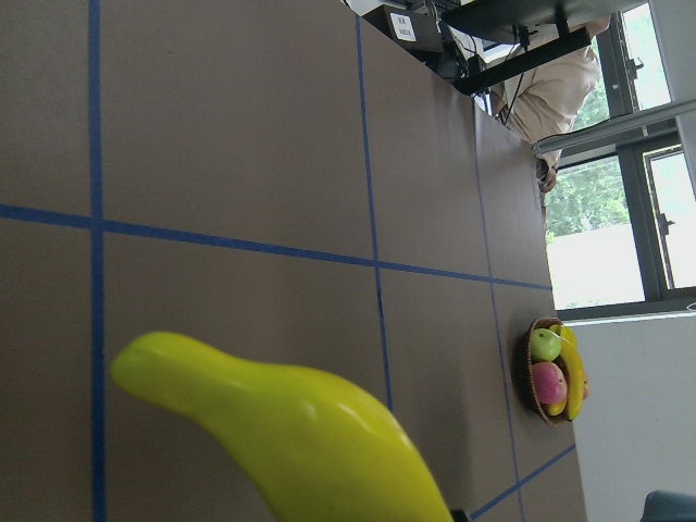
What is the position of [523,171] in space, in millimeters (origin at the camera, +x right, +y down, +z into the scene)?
(445, -233, 1281)

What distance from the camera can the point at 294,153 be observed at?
0.614 metres

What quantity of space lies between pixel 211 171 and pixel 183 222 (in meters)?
0.068

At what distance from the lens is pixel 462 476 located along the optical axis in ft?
2.626

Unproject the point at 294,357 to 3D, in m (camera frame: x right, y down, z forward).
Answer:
(-0.060, 0.104, 0.558)

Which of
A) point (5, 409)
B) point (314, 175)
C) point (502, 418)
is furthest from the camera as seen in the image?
point (502, 418)

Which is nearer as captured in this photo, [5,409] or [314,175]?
[5,409]

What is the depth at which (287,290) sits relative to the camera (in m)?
0.568

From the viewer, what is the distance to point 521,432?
101.0 centimetres

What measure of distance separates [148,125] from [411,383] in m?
0.487

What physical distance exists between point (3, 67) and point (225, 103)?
21.0cm

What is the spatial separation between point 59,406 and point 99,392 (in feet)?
0.099

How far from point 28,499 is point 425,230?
0.646 meters

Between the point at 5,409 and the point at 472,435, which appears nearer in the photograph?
the point at 5,409

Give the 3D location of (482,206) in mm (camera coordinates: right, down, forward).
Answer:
(277, -118, 1041)

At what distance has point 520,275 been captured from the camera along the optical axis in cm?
114.8

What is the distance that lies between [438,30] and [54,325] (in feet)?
3.323

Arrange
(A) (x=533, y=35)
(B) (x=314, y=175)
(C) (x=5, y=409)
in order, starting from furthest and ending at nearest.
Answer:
(A) (x=533, y=35), (B) (x=314, y=175), (C) (x=5, y=409)

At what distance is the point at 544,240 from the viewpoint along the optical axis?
1.323 m

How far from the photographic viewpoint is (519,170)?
1260 millimetres

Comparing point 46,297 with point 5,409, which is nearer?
point 5,409

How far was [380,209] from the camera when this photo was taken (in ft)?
2.437

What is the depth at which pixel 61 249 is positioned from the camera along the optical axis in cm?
38.6
